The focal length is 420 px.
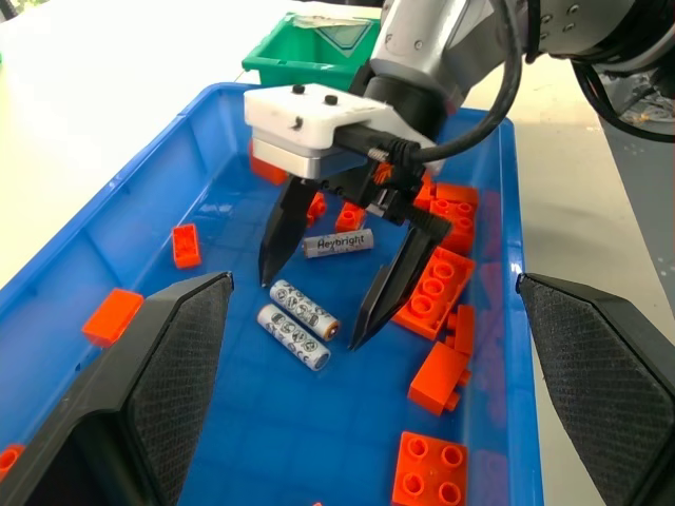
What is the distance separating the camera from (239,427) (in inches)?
7.96

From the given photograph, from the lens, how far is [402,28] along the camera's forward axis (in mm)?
189

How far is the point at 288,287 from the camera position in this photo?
245 millimetres

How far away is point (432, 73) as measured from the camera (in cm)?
18.6

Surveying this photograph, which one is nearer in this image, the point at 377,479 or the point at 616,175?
the point at 377,479

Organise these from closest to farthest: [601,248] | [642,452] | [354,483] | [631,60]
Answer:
[642,452] < [354,483] < [631,60] < [601,248]

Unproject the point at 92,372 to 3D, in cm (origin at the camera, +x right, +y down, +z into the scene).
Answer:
(-3.7, 1.7, 6.1)

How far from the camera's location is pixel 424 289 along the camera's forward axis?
0.238 meters

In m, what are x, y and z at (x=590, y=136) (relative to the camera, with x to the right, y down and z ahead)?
(0.245, -0.118, 0.397)

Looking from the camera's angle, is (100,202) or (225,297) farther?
(100,202)

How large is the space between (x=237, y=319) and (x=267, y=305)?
0.021 metres

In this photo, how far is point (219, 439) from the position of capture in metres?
0.198

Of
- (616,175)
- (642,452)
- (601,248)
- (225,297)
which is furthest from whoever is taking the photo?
(616,175)

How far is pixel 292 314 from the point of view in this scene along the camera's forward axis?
0.793 feet

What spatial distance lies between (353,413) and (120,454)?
0.523 ft

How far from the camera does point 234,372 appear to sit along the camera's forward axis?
0.221 meters

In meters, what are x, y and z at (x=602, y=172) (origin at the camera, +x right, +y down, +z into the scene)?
(0.229, -0.074, 0.355)

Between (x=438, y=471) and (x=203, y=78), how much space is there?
1.518ft

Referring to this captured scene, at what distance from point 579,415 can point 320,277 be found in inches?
7.63

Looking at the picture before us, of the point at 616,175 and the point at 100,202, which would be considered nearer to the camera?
the point at 100,202

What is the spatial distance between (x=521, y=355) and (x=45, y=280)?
21.9cm

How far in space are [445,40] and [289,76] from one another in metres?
0.170

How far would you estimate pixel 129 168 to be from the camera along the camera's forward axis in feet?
0.804
